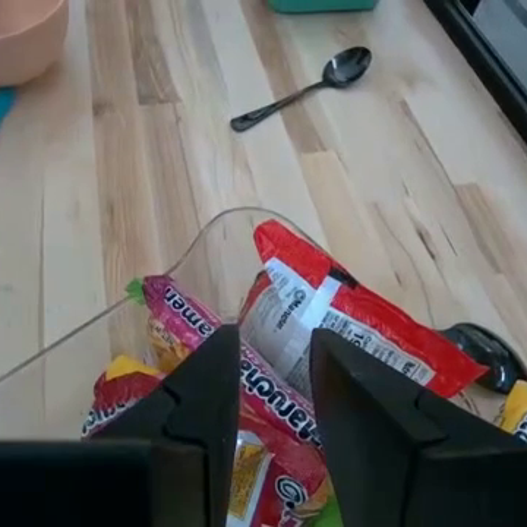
In this image, the black spoon seen at column 344, row 68 sits on the gripper's right.
In this image, the red ramen packet seen at column 306, row 297 sits on the gripper's right.
Along the tool axis, the red ramen packet seen at column 306, row 297 sits beyond the tool tip by 0.103 m.
